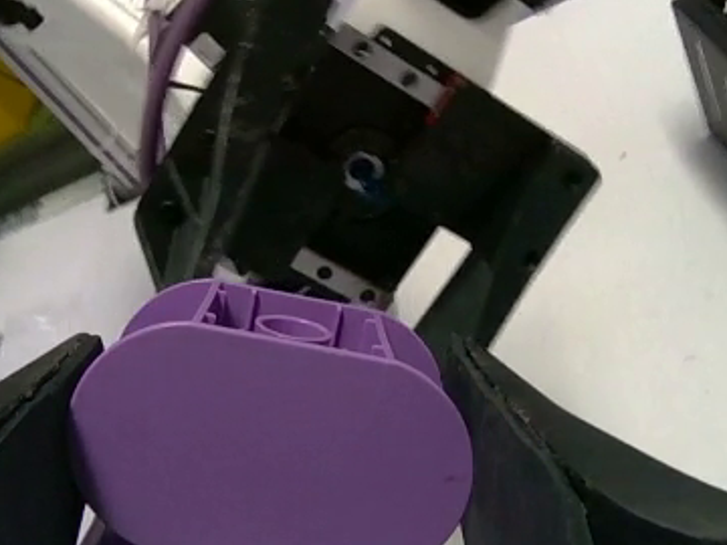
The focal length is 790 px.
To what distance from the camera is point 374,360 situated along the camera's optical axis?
0.390 ft

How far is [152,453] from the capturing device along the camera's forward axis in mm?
119

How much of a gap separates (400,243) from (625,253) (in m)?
0.33

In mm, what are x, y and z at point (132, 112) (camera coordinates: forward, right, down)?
(552, -165, -114)

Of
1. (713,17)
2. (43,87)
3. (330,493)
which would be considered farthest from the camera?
(43,87)

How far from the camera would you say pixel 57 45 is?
19.97 inches

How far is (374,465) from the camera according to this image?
0.399ft

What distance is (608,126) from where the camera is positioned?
687 mm

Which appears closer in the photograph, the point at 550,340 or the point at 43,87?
the point at 550,340

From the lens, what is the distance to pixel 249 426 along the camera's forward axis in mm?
119

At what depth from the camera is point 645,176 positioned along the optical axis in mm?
633

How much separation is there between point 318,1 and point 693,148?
18.28 inches

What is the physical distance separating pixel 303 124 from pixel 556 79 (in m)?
0.53

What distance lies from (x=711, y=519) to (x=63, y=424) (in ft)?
0.29

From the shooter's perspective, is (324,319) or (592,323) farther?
(592,323)

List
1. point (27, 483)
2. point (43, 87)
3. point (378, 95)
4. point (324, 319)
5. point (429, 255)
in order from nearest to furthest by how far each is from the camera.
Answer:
1. point (27, 483)
2. point (324, 319)
3. point (378, 95)
4. point (429, 255)
5. point (43, 87)

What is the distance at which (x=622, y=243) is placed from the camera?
1.985 ft

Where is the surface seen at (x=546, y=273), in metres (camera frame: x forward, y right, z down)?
(0.621, 0.140, 0.001)

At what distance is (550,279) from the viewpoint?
0.61 m

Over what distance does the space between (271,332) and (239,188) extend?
0.375 feet

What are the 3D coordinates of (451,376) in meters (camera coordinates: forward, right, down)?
(0.144, 0.016, 0.019)

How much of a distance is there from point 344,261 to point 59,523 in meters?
0.20

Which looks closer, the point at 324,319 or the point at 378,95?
the point at 324,319
